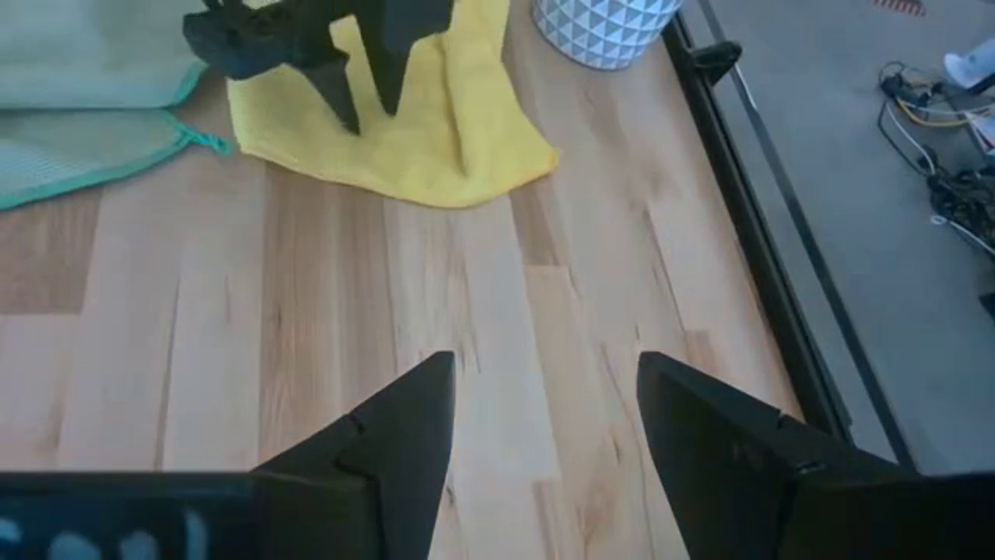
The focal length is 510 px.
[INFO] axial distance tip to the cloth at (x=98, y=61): 25.9 centimetres.
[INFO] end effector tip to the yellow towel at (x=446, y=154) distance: 30.4 centimetres.
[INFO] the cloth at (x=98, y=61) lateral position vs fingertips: Left 27.3 centimetres.
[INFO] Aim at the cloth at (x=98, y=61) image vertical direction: Up.
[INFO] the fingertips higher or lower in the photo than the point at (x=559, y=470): Higher.
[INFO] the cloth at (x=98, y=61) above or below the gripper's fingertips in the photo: Above.
